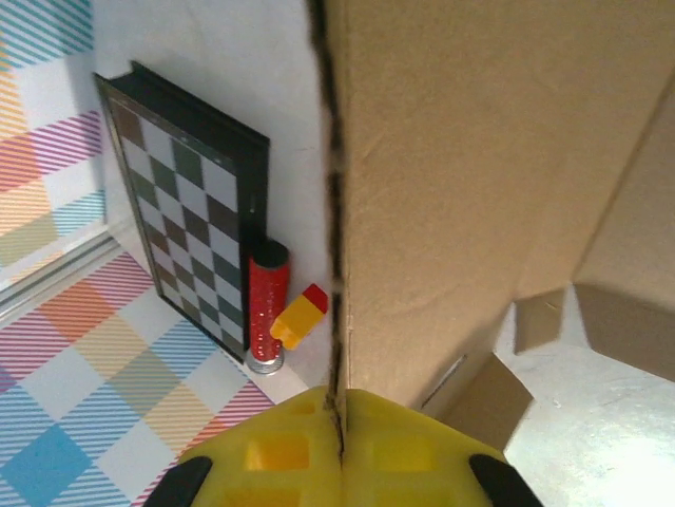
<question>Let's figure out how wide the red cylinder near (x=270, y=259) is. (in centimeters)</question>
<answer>The width across the red cylinder near (x=270, y=259) works out to 3.9 centimeters.</answer>
